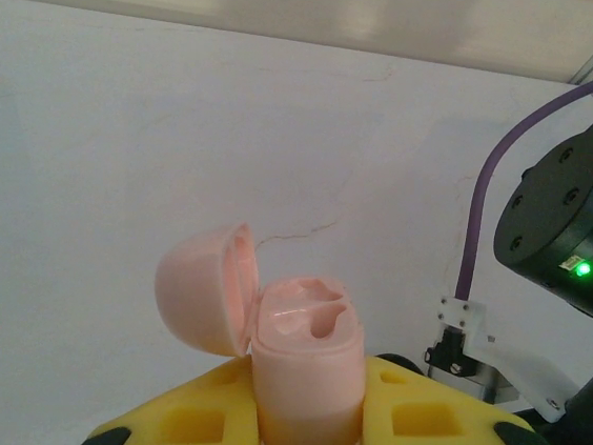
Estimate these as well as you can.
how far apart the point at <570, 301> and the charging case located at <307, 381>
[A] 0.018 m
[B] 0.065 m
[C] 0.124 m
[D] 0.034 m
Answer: [C] 0.124 m
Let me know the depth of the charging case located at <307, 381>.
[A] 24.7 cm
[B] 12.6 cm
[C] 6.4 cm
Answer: [C] 6.4 cm
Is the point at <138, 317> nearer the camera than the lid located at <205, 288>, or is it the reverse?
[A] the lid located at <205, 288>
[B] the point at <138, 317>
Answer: [A] the lid located at <205, 288>
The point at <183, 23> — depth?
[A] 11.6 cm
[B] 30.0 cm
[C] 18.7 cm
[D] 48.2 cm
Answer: [D] 48.2 cm
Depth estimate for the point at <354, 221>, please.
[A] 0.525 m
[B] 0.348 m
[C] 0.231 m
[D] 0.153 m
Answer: [B] 0.348 m
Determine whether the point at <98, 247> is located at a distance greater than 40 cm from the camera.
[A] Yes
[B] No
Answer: [B] No
